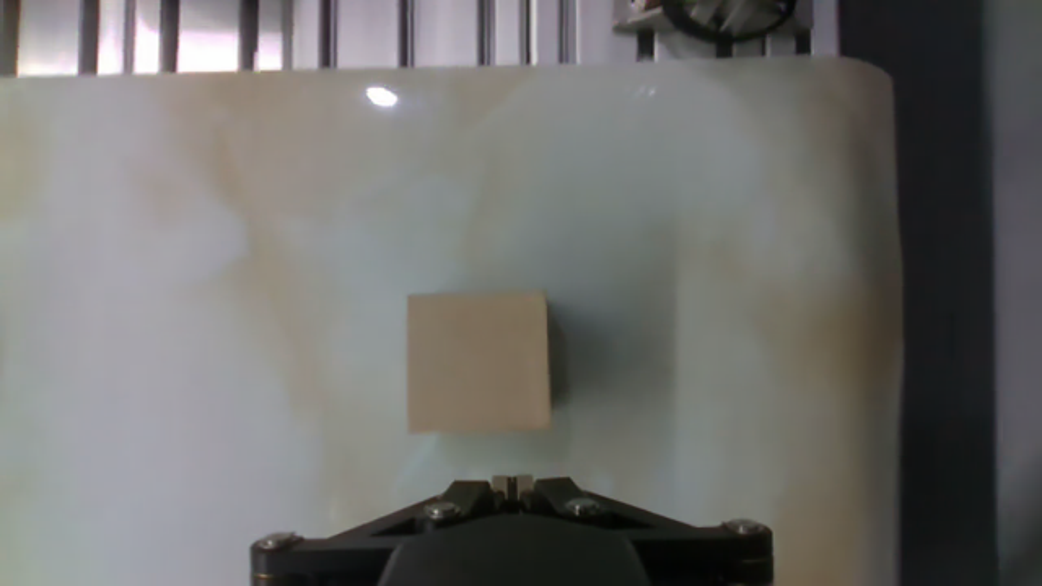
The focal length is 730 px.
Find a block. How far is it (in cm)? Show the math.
Location: (479, 344)
Edges: (407, 362), (547, 362)
Size in pixels = 547 − 407 = 140 px
Actual size ≈ 5.8 cm
Depth = focal length × actual size ÷ size in pixels = 730 × 5.8 ÷ 140 = 30.2 cm
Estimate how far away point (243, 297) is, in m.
0.363
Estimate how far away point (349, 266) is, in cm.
36.5
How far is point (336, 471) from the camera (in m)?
0.358
